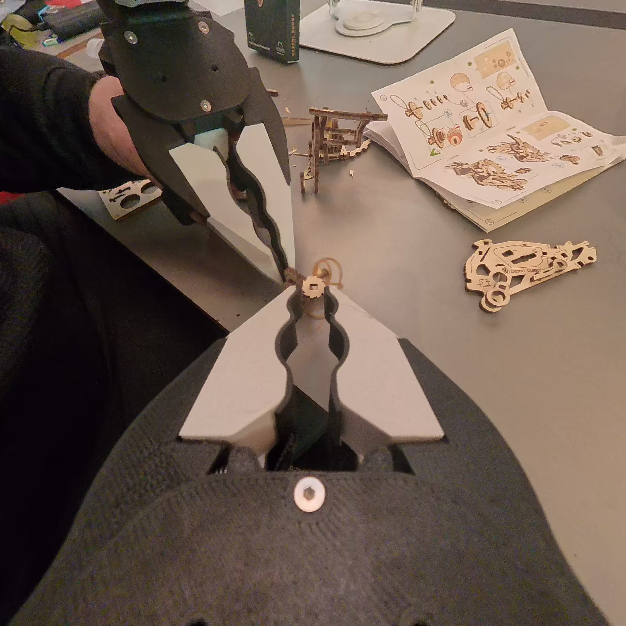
For this image, determine the depth of pixel (561, 459).
(a) 91 mm
(b) 140 mm
(b)
For this image, determine the depth of pixel (1, 290).
(a) 577 mm
(b) 151 mm
(c) 1129 mm
(d) 295 mm
(b)
For this image, determine the depth of pixel (67, 256).
(a) 141 mm
(b) 76 mm
(c) 41 mm
(d) 261 mm
(d)
